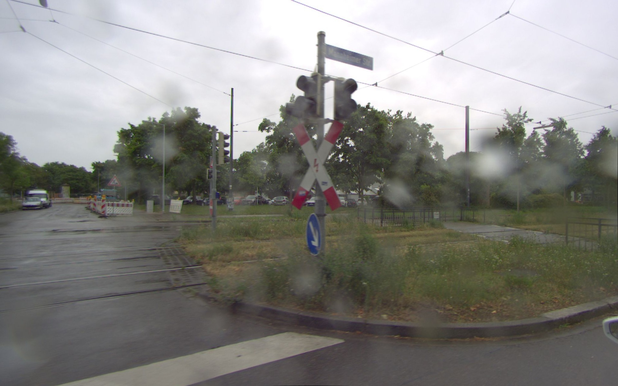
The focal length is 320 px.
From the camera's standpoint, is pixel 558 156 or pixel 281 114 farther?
pixel 558 156

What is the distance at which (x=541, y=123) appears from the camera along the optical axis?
27.8 meters

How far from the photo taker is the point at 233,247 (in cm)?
764

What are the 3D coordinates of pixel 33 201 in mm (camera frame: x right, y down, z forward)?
(-32256, 648, 36849)

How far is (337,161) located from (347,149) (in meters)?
3.49

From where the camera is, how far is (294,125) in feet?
15.4

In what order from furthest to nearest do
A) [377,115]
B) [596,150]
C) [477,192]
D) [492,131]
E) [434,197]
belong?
[477,192] → [434,197] → [596,150] → [492,131] → [377,115]

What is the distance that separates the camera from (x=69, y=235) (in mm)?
10438

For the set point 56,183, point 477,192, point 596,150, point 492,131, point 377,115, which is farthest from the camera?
point 56,183

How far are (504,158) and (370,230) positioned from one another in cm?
1441

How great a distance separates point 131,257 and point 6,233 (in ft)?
44.6

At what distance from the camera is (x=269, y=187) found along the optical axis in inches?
180

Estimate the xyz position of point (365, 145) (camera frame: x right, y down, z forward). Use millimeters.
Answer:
(4887, -4306, 28504)

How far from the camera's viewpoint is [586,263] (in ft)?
17.2

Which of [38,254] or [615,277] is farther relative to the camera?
[38,254]

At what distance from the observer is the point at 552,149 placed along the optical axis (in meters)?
24.2

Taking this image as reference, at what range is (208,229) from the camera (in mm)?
10926

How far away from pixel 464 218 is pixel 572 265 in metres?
14.5

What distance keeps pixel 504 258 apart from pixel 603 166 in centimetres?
2745

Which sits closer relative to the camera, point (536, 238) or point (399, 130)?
point (536, 238)

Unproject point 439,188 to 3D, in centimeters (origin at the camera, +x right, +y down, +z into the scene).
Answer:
(1446, -76, 3574)

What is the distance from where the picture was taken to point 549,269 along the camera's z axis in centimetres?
590

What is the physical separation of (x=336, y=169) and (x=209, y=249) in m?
23.7
